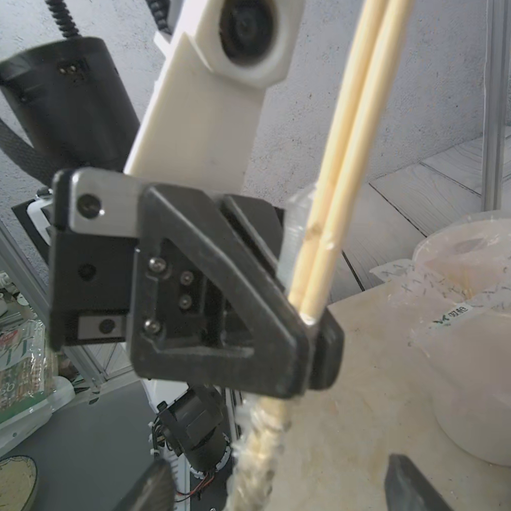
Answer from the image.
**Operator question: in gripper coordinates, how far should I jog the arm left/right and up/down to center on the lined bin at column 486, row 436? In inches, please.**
In the tool frame, pointing the fingers straight at the lined bin at column 486, row 436 calls for a shift of 9.6 inches right and 10.4 inches down.

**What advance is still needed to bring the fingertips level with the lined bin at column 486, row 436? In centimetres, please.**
Counting only the direction the gripper points, the lined bin at column 486, row 436 is ahead of the jaw tips by 22.4 centimetres.

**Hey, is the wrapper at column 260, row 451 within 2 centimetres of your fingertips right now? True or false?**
True

